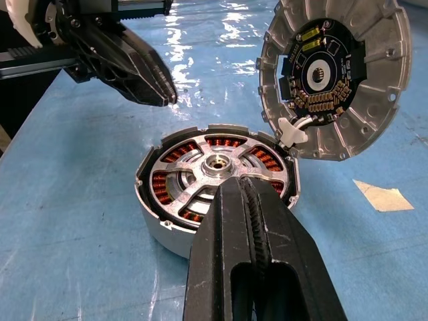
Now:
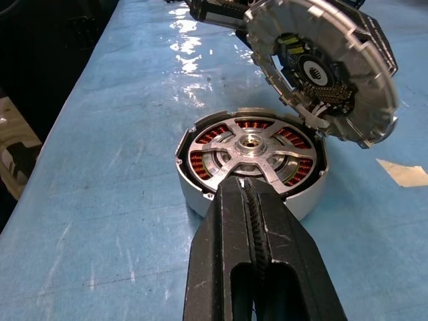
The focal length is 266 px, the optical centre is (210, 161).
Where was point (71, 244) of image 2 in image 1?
[14, 275]
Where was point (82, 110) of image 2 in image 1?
[49, 119]
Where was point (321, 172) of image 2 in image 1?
[291, 198]
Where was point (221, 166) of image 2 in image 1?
[184, 188]
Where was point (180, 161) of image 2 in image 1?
[140, 182]
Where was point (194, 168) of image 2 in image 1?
[155, 191]
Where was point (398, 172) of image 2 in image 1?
[374, 194]
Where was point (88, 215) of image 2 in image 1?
[39, 239]
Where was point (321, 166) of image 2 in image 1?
[292, 191]
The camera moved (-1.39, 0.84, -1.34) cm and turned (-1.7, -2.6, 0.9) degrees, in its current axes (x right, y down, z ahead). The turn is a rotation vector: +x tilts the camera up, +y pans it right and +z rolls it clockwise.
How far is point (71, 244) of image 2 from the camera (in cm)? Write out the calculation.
In image 1: (14, 275)
Lens distortion: small
Without the rotation = (14, 275) rotated by (1.7, 2.6, -0.9) degrees = (36, 265)
Disparity in x = 36 - 71 = -35 px
Pixels from centre = 36 - 210 = -174 px
Depth = (focal length * move right - pixels from centre * move ahead) / disparity = (266 * (-1.39) - (-174) * (-1.34)) / (-35) = (-369.74 - 233.16) / (-35) = -602.9 / (-35) = 17.2 cm
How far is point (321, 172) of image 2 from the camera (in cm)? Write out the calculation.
In image 1: (291, 198)
Lens distortion: small
Without the rotation = (291, 198) rotated by (1.7, 2.6, -0.9) degrees = (305, 189)
Disparity in y = 189 - 172 = 17 px
Pixels from centre = 189 - 161 = 28 px
Depth = (focal length * move down - pixels from centre * move ahead) / disparity = (266 * 0.84 - 28 * (-1.34)) / 17 = (223.44 - (-37.52)) / 17 = 260.96 / 17 = 15.4 cm
